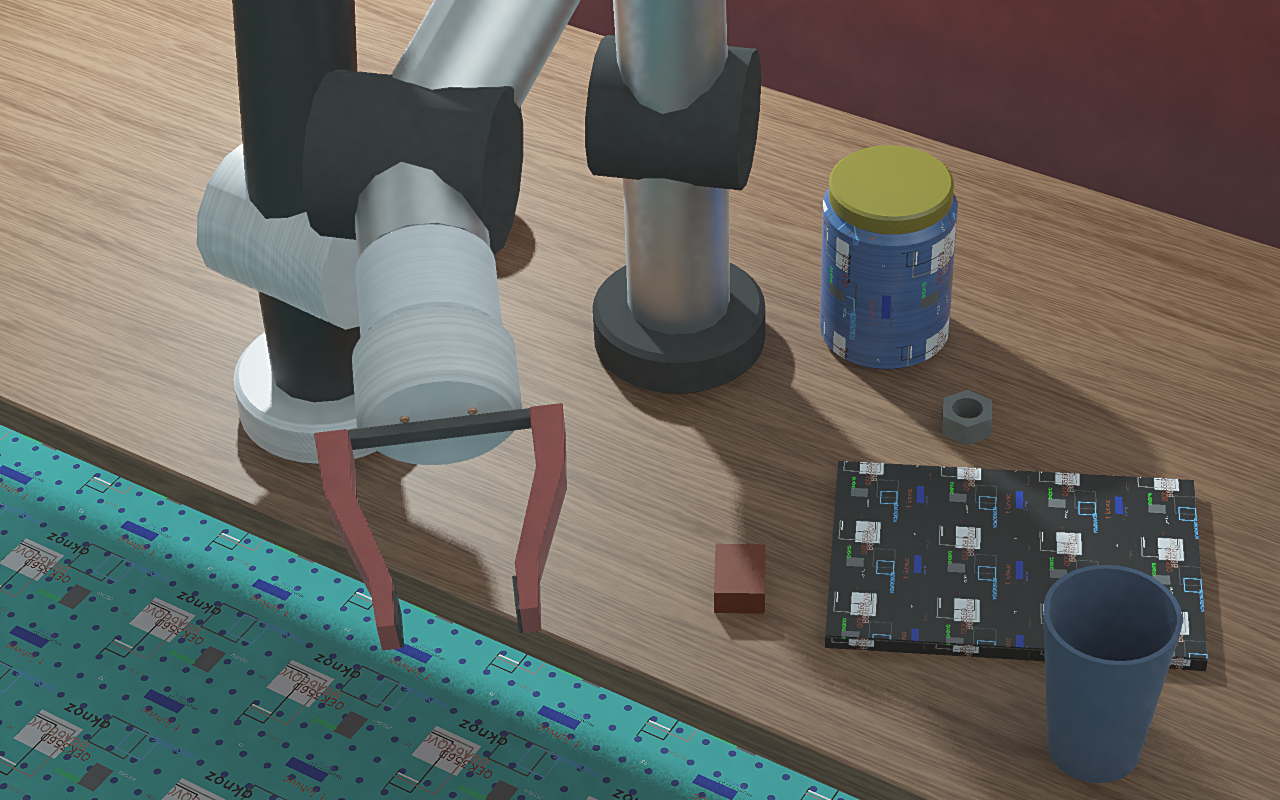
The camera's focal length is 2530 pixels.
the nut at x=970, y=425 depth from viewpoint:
166 cm.
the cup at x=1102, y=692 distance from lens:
139 cm.
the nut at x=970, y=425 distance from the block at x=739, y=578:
21 cm.
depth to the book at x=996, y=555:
158 cm.
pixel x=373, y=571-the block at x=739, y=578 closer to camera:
Pixel x=373, y=571.
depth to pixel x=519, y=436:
169 cm.
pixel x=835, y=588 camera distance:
156 cm.
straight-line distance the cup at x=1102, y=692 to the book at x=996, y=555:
20 cm.
